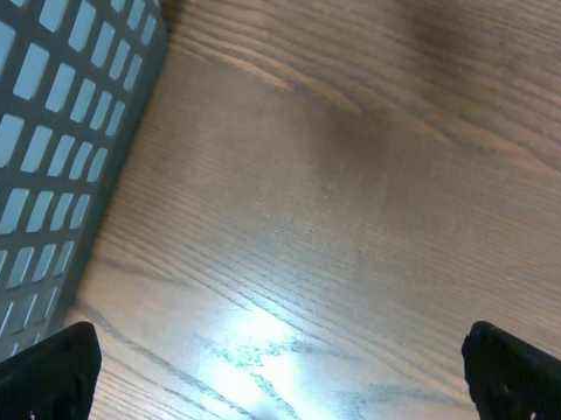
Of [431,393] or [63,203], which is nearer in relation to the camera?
[63,203]

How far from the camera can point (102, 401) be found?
31.7 cm

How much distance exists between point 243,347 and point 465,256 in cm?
18.8

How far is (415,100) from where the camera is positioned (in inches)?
11.83

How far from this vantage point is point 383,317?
0.964 feet

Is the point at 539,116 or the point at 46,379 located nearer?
the point at 46,379

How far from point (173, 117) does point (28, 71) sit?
150 millimetres

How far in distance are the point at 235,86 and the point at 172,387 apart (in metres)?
0.26

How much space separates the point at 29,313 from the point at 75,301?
7.0 centimetres

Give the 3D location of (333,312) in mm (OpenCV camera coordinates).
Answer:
(42, 80, 299)

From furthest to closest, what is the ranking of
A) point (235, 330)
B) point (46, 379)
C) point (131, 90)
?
point (235, 330) → point (131, 90) → point (46, 379)

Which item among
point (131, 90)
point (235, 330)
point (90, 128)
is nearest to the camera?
point (90, 128)

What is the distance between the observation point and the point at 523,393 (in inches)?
2.96

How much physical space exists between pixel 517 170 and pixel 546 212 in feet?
0.12

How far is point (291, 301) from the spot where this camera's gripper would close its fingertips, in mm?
212

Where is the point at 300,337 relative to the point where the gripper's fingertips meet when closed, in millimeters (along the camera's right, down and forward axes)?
(18, 67, 205)

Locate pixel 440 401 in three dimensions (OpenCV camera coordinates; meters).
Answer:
(0.121, 0.146, 0.285)

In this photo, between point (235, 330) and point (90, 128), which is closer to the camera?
point (90, 128)

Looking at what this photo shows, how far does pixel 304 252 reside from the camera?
0.998 feet

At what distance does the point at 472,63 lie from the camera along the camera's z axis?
29.7 centimetres

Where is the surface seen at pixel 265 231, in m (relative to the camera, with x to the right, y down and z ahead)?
(-0.012, 0.018, 0.309)

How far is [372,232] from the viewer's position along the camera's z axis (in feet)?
0.98

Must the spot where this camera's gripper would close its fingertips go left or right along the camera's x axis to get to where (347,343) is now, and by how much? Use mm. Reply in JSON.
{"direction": "right", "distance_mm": 54}

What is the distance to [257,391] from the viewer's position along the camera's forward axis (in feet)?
0.99

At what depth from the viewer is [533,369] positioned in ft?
0.23

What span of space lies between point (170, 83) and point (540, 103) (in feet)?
0.98

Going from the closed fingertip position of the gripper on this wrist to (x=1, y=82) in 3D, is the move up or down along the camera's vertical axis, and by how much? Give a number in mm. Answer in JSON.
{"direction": "up", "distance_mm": 90}
